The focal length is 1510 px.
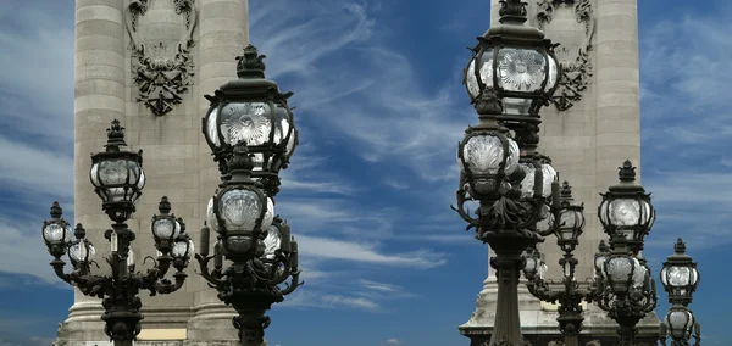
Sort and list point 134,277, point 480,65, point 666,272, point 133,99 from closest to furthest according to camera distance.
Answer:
point 480,65 → point 134,277 → point 666,272 → point 133,99

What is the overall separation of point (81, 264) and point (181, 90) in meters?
11.1

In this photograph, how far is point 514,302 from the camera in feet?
51.3

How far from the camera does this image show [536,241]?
16.0 metres

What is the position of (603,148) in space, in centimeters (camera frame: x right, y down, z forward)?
(608, -64, 3869)

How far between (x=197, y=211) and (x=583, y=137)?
10384 millimetres

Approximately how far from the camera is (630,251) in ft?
78.4

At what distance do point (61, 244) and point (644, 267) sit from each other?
31.9ft

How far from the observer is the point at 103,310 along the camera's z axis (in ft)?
115

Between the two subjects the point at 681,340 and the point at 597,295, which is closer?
the point at 597,295

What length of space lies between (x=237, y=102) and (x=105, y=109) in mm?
19250

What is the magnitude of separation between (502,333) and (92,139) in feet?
70.0

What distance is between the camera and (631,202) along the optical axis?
23.7 m

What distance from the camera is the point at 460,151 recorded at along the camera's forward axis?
15.7 meters

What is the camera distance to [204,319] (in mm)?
34719

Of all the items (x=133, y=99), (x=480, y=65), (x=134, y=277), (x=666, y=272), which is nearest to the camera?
(x=480, y=65)

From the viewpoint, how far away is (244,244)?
51.7 feet

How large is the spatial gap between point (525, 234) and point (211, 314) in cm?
1978

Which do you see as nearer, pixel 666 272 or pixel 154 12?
pixel 666 272

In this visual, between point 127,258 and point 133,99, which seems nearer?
point 127,258

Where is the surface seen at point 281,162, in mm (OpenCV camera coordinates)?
(-970, -119, 17266)

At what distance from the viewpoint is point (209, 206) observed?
1608cm

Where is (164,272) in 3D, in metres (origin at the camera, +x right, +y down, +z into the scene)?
(-3.24, 1.59, 24.22)
